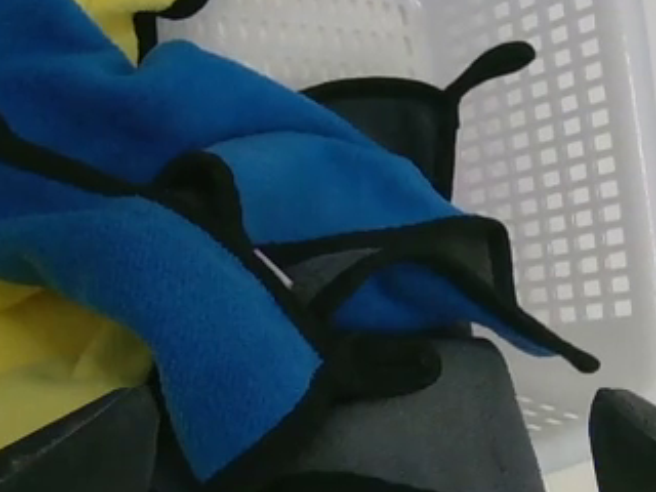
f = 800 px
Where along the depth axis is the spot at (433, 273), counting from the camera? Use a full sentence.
The camera is separated from the spot at (433, 273) by 27cm.

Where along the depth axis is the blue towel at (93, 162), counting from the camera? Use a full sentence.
The camera is separated from the blue towel at (93, 162) by 27cm.

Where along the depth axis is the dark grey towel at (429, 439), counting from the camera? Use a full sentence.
The camera is separated from the dark grey towel at (429, 439) by 23cm.

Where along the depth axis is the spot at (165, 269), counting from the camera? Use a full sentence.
The camera is separated from the spot at (165, 269) by 21cm.

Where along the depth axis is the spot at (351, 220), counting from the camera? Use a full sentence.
The camera is separated from the spot at (351, 220) by 28cm.

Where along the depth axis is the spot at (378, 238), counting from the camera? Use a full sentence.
The camera is separated from the spot at (378, 238) by 26cm.

